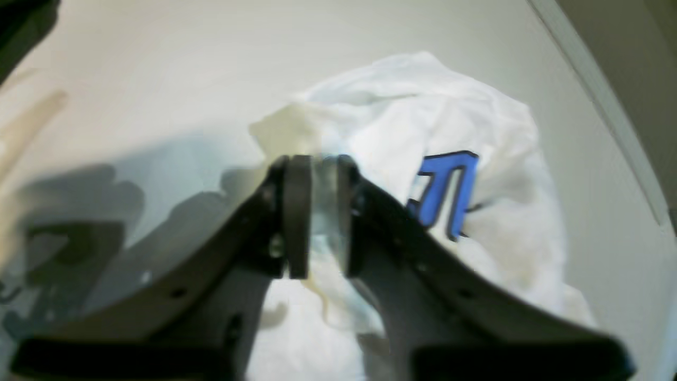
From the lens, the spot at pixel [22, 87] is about 17.0 cm away.
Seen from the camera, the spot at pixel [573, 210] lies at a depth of 33.5 cm.
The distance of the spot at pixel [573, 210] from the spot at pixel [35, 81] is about 49.3 cm.
